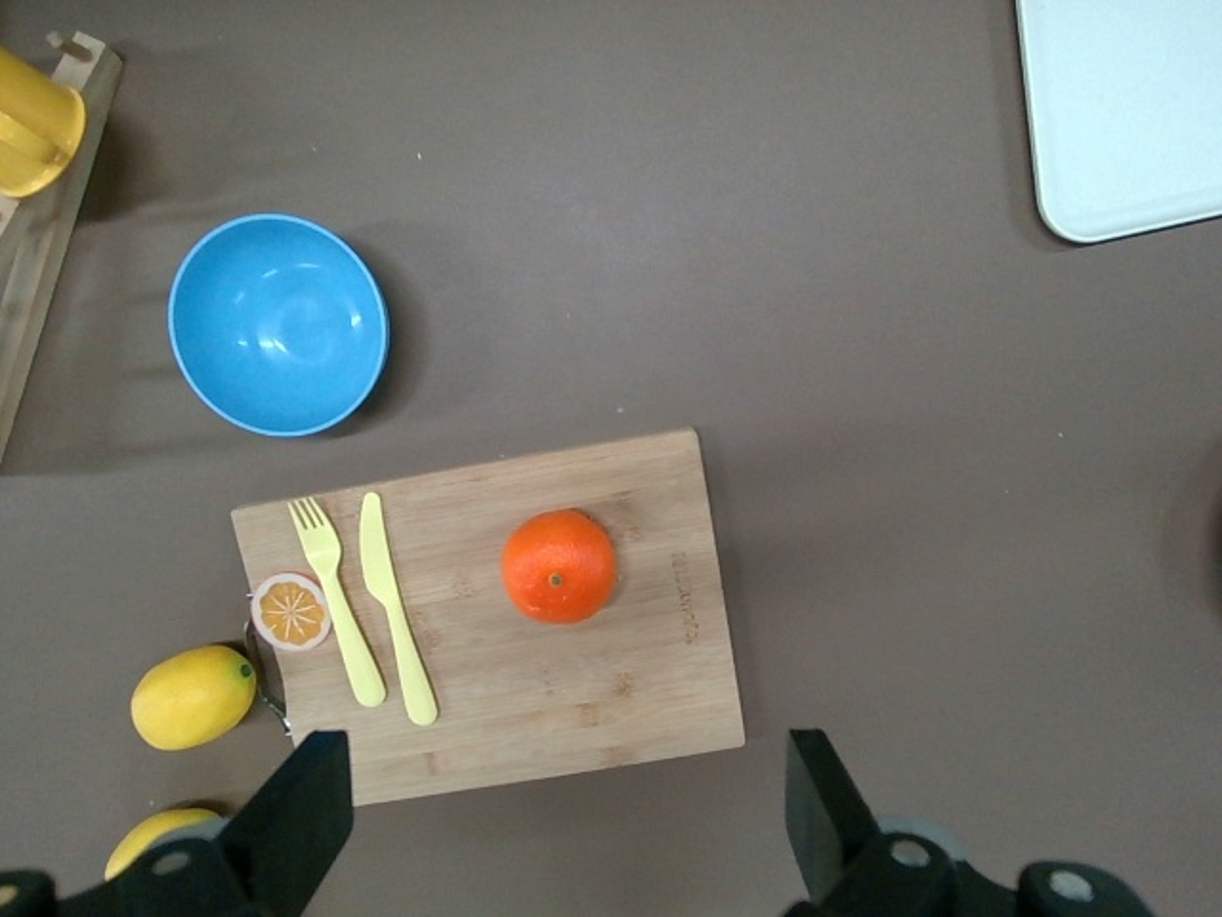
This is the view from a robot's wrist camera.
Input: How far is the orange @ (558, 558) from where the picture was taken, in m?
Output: about 0.471 m
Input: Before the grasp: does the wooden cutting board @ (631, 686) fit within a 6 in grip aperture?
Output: no
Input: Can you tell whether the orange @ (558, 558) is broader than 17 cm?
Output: no
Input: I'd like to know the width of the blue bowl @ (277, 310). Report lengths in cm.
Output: about 13.6 cm
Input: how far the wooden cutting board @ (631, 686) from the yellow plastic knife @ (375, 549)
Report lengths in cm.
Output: about 20.9 cm
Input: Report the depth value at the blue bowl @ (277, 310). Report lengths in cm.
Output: about 49.5 cm
